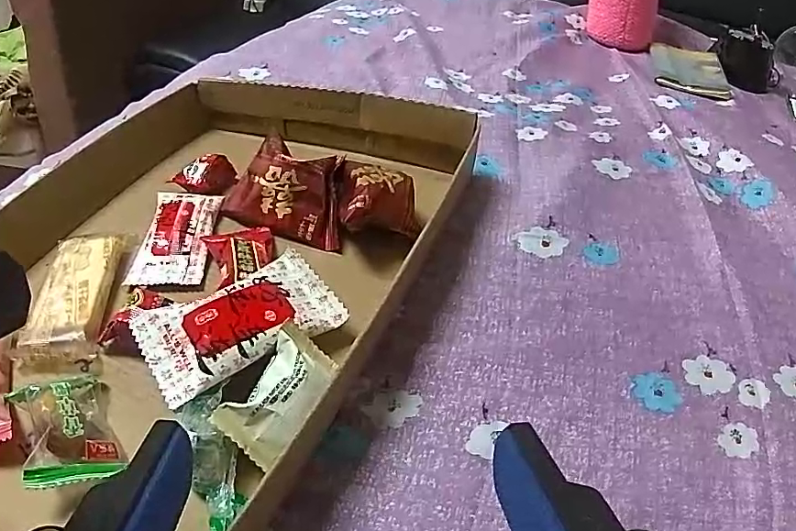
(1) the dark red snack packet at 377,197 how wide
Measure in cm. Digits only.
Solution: 3.7
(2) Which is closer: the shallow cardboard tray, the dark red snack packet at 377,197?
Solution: dark red snack packet
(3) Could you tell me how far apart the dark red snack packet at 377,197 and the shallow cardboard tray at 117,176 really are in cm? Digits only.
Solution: 17.2
